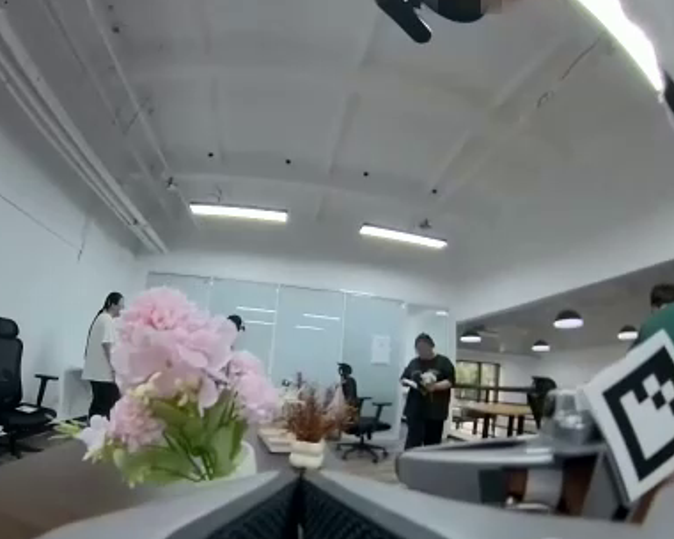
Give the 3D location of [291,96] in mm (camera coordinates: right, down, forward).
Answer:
(-418, -1873, 2749)

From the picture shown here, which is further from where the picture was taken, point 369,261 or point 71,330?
point 369,261

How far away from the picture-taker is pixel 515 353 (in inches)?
218.22

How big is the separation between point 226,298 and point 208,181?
1.777 meters

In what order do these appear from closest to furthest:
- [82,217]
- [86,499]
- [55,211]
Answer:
1. [86,499]
2. [55,211]
3. [82,217]

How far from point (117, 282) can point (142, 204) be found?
1.262 metres

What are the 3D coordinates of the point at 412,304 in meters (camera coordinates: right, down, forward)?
(1.305, 0.564, 4.625)

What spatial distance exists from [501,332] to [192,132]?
6.710 m

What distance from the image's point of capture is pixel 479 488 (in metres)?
0.120

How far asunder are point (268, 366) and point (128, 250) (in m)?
2.830

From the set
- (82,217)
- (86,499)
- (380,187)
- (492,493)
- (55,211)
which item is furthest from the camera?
(380,187)

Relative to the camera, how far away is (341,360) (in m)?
3.910

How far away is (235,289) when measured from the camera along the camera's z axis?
3915mm

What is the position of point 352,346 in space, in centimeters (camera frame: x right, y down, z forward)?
(25.3, 117.6, 404.1)

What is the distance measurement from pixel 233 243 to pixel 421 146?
3.042 meters

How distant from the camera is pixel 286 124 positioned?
10.147 feet

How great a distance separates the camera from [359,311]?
4.302 meters

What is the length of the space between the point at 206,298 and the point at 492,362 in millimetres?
5827

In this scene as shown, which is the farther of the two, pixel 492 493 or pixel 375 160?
pixel 375 160

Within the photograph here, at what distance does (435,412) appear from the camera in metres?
2.546

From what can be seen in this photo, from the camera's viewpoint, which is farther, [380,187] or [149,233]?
[380,187]

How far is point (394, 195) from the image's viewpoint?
387.4 centimetres

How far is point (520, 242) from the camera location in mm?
3774
